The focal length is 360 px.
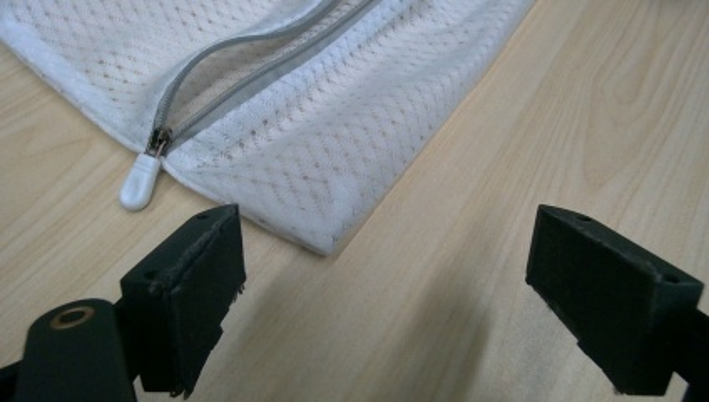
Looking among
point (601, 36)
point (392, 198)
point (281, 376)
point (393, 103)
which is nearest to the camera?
point (281, 376)

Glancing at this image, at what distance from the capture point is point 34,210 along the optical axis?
0.410 ft

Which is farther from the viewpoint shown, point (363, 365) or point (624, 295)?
point (363, 365)

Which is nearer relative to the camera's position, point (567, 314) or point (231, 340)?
point (567, 314)

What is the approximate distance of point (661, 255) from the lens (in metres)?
0.13

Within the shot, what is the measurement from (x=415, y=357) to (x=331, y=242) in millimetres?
44

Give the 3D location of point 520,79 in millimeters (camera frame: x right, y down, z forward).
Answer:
(76, -55, 165)

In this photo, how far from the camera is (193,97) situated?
15.1cm

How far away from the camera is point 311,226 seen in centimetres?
12.4

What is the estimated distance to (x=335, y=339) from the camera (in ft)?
0.36

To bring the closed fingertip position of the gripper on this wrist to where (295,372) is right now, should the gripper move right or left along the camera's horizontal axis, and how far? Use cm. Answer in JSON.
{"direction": "left", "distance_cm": 2.7}

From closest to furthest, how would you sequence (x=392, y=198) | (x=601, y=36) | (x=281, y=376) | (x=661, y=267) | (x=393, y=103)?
(x=661, y=267) → (x=281, y=376) → (x=392, y=198) → (x=393, y=103) → (x=601, y=36)

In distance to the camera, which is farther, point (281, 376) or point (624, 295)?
point (281, 376)

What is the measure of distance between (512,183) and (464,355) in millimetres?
67

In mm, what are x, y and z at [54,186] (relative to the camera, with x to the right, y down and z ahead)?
(-108, -5, 129)

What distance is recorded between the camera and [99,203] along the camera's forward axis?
12.7cm

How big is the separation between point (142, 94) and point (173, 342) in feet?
0.41

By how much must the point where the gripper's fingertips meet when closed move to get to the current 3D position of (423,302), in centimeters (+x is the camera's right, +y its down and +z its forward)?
(1.3, 2.5, 0.3)

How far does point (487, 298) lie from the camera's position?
118 mm

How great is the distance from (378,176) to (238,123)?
0.190 feet

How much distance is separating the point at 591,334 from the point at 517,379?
39 millimetres

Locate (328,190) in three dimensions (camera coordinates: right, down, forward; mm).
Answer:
(-9, -4, 131)

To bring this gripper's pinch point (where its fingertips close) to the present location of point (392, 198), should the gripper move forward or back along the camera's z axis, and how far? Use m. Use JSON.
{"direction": "forward", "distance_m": 0.020}

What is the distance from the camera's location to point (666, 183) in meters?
0.14

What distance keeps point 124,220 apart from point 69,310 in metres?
0.07

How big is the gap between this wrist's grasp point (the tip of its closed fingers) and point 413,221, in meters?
0.02

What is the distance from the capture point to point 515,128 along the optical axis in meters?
0.15
